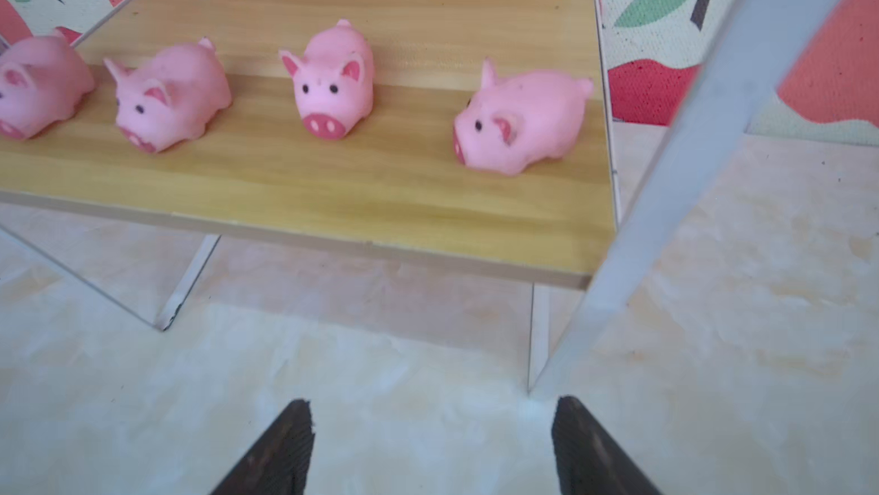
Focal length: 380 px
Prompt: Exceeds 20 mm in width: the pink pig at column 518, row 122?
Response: Yes.

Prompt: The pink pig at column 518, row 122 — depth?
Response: 0.13 m.

